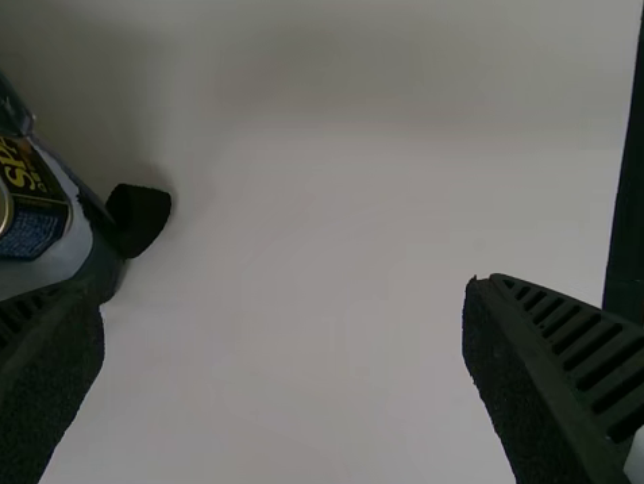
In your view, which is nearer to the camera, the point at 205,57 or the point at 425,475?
the point at 425,475

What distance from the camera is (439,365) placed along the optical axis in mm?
253

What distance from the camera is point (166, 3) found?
1.014 feet

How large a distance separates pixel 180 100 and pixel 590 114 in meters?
0.21

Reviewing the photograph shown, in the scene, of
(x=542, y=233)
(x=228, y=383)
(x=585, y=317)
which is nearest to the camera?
(x=585, y=317)

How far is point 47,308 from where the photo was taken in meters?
0.10

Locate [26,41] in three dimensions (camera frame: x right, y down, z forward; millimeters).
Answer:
(-186, -126, 335)

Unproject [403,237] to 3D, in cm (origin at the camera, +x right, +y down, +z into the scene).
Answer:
(4.0, -0.2, 26.2)

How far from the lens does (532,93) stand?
0.25 m

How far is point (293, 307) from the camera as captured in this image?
274 mm

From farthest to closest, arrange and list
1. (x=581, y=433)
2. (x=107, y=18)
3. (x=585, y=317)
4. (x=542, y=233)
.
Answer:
(x=107, y=18)
(x=542, y=233)
(x=585, y=317)
(x=581, y=433)

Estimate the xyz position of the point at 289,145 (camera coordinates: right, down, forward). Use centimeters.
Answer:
(-1.7, -5.1, 28.2)

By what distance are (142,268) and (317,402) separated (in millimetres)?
124

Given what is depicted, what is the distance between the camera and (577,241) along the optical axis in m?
0.24

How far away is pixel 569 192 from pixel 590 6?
8.8cm

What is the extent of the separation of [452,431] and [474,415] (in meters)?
0.01

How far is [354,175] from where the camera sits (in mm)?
271

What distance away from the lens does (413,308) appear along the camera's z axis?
25.8cm

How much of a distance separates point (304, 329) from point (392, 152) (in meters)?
0.10

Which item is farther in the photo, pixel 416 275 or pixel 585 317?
pixel 416 275

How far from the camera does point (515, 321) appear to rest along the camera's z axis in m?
0.10

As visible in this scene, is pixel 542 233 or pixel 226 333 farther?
pixel 226 333

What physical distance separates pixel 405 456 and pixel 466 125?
16.3 cm
